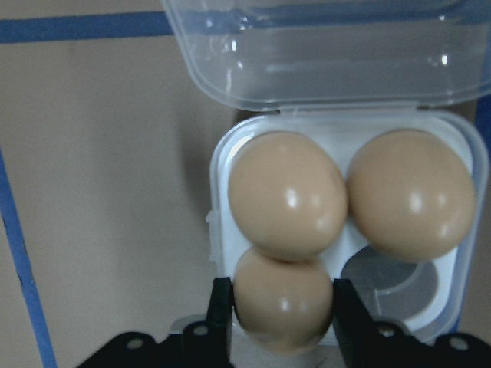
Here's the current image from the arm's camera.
Determine whether the brown egg at [411, 193] is wider than 20 millimeters. Yes or no?
Yes.
Which has the larger distance to the camera, the egg tray at [420, 294] or the brown egg at [411, 193]?
The egg tray.
